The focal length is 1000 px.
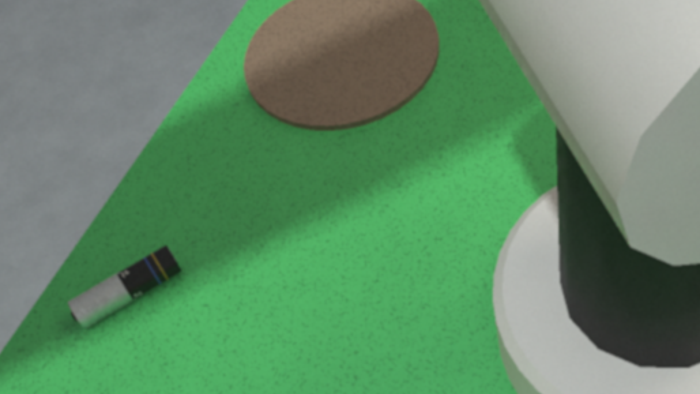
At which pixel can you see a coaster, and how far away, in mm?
(342, 56), 525 mm

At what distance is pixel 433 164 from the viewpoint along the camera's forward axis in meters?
0.476

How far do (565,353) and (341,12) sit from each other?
0.254 metres

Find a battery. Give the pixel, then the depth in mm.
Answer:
(124, 286), 449 mm

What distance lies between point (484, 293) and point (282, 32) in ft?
0.651

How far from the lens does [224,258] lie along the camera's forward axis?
1.525ft

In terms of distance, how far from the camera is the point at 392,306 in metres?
0.432

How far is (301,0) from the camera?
0.557 metres

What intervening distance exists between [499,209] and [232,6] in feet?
3.912

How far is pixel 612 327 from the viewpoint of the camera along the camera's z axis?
346 millimetres

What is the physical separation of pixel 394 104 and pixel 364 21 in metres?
0.064

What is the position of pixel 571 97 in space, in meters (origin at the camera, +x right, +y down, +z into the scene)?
(0.054, -0.024, 0.242)

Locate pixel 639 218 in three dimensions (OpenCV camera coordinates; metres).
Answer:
(0.070, 0.005, 0.238)

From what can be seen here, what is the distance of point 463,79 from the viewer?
1.658 ft

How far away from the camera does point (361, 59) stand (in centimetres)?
52.1

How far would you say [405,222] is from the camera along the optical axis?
0.458 m
